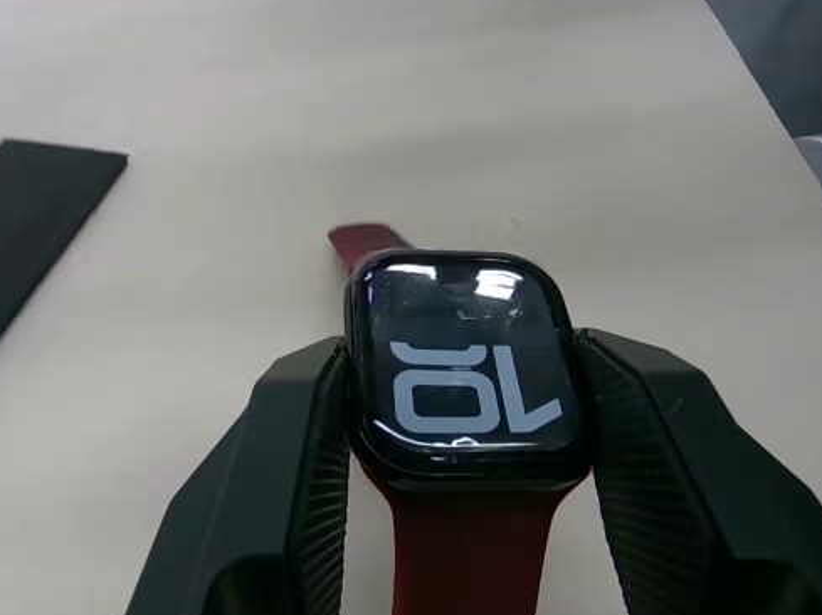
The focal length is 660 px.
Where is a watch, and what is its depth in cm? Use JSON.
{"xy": [468, 425], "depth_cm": 8.5}
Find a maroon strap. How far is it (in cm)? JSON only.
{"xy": [355, 241], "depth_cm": 19.4}
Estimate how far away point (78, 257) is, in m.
0.213
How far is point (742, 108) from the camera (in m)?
0.220
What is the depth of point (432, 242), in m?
0.193
